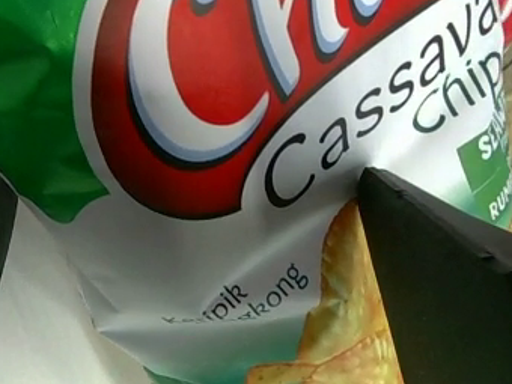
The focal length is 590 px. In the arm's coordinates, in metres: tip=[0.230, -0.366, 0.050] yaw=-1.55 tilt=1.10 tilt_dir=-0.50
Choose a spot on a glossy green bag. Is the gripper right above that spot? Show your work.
Glossy green bag: pixel (211, 47)
Where the gripper would land: (190, 188)
Gap right in the image: about -0.030 m, after correcting for the viewing angle (in raw pixels, the point is right of the landing spot)
Gap up in the image: about 0.030 m
Image right, in the arm's axes = (cos(yaw), sin(yaw)) = (cos(-1.55), sin(-1.55)) = (0.021, -1.000)
Image up, in the arm's axes = (-sin(yaw), cos(yaw)) = (1.000, 0.021)
Move = gap right * image right + gap up * image up = -0.030 * (0.021, -1.000) + 0.030 * (1.000, 0.021) = (0.029, 0.031) m
Target = tip + move = (0.230, -0.366) + (0.029, 0.031) = (0.259, -0.335) m
Distance to move = sqrt(0.029^2 + 0.031^2) = 0.042 m
Lined up (within 0.02 m)? 0.042 >= 0.02, so no
